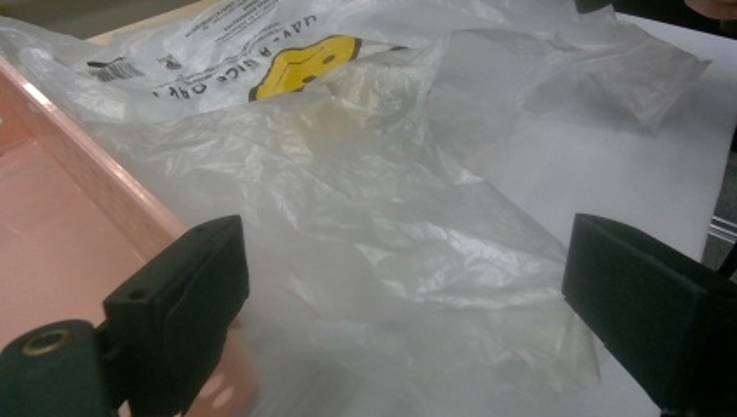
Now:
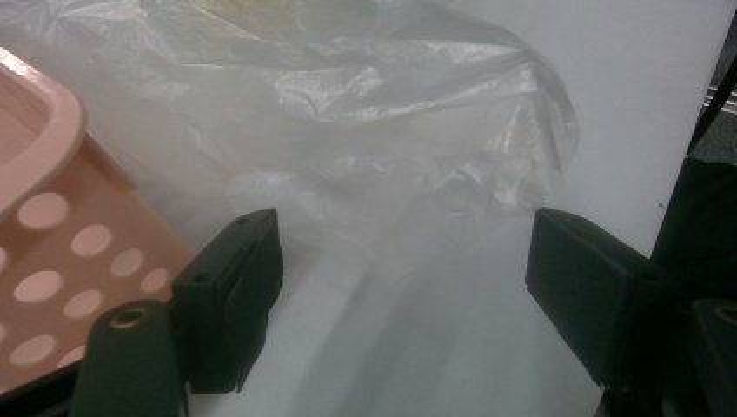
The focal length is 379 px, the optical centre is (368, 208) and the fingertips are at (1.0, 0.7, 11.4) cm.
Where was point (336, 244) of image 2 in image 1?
[380, 372]
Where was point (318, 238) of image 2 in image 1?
[365, 366]
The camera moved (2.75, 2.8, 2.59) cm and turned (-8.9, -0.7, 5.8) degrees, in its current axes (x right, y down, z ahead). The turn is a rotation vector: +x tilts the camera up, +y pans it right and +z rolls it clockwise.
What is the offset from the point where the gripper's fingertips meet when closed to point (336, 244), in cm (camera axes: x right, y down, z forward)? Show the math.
Match in image 1: (380, 372)
Lens distortion: small
With the camera's turn undone = (380, 372) rotated by (8.9, 0.7, -5.8) degrees = (397, 304)
Shift in x = 397 - 336 = 61 px
Pixels from centre = 397 - 368 = 29 px
Depth = (focal length * move right - pixels from centre * move ahead) / shift = (379 * 2.75 - 29 * 2.59) / 61 = (1042.25 - 75.11) / 61 = 967.14 / 61 = 15.9 cm
Right of the camera = (x - centre x) * depth / focal length = (336 - 368) * 15.9 / 379 = -1.3 cm
Down from the camera = (y - centre y) * depth / focal length = (244 - 208) * 15.9 / 379 = 1.5 cm
Offset = (right, down, depth) - fingertips = (-1.3, 1.5, 15.9) - (1.0, 0.7, 11.4) = (-2.3, 0.8, 4.5) cm
Would closing now pinch that exact spot? no
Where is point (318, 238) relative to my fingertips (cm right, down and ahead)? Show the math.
Match in image 1: (365, 366)
Lens distortion: small
With the camera's turn undone = (365, 366) rotated by (8.9, 0.7, -5.8) degrees = (382, 300)
Shift in x = 382 - 318 = 64 px
Pixels from centre = 382 - 368 = 14 px
Depth = (focal length * move right - pixels from centre * move ahead) / shift = (379 * 2.75 - 14 * 2.59) / 64 = (1042.25 - 36.26) / 64 = 1005.99 / 64 = 15.7 cm
Right of the camera = (x - centre x) * depth / focal length = (318 - 368) * 15.7 / 379 = -2.1 cm
Down from the camera = (y - centre y) * depth / focal length = (238 - 208) * 15.7 / 379 = 1.2 cm
Offset = (right, down, depth) - fingertips = (-2.1, 1.2, 15.7) - (1.0, 0.7, 11.4) = (-3.1, 0.5, 4.3) cm
Would closing now pinch that exact spot? no
